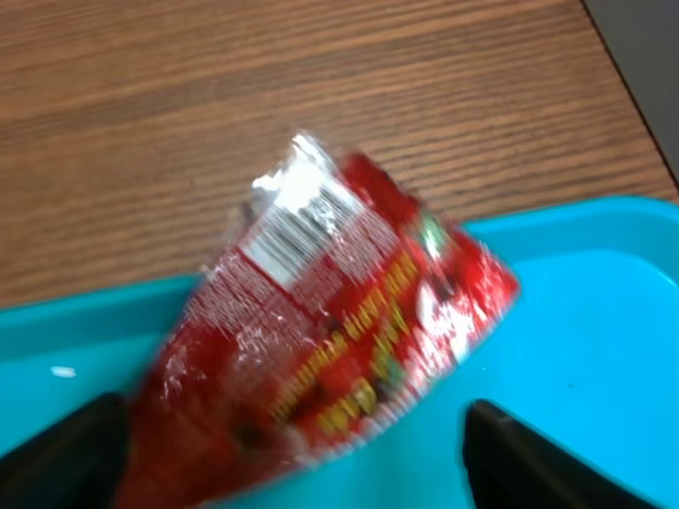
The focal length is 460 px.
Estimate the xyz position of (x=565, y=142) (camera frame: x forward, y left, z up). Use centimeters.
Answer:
(17.4, -8.1, 4.1)

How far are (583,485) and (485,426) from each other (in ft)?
0.080

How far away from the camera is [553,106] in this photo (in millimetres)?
176

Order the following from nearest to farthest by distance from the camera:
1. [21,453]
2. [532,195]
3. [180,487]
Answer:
1. [21,453]
2. [180,487]
3. [532,195]

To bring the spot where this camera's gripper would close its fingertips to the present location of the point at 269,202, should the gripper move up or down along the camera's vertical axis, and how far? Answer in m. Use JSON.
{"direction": "up", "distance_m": 0.048}

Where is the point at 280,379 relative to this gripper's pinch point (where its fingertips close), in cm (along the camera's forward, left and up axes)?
(1.8, 0.5, 0.3)

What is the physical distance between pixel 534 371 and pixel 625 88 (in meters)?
0.112

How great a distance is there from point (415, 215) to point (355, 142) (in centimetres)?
5.8

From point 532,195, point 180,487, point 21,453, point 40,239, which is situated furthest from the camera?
point 532,195

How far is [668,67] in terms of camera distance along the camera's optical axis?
16.3 cm

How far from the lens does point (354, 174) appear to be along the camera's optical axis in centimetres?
12.1

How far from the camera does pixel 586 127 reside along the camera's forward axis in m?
0.176

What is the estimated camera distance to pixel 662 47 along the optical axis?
0.163m

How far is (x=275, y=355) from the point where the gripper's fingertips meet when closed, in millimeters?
22

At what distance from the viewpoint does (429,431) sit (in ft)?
0.478

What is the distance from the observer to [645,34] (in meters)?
0.166

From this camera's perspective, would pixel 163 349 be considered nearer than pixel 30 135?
Yes

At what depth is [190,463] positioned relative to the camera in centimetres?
10.8

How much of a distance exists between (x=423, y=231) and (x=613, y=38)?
0.124 m

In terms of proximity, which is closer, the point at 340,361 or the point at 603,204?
the point at 340,361

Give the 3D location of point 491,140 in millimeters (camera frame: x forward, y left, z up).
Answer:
(170, -54, 41)

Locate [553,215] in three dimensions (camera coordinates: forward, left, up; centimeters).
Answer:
(15.4, -6.8, 1.2)

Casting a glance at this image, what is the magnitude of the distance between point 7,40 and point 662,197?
24.3cm

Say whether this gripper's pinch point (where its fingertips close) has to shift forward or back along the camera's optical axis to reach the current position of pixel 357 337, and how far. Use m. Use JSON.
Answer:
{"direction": "forward", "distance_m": 0.020}

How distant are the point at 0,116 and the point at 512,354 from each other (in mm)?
194

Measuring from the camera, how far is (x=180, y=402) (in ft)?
0.368
